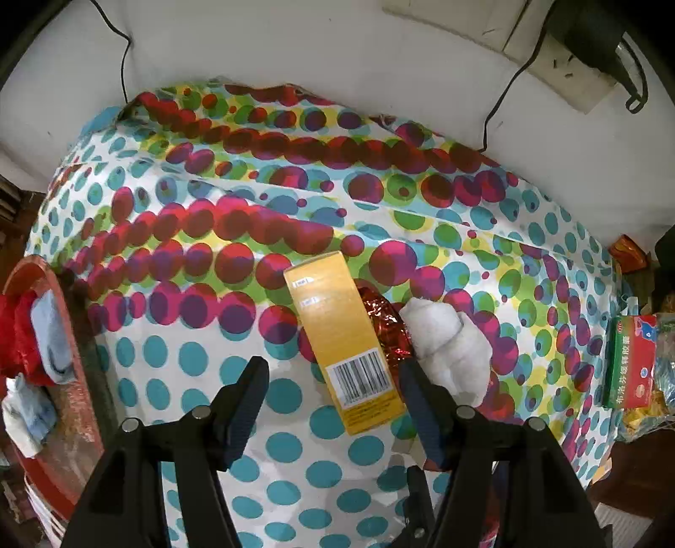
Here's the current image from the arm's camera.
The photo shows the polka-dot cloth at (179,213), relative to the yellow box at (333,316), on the left.
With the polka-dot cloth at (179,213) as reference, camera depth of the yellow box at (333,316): closer.
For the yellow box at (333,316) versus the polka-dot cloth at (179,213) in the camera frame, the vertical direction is down.
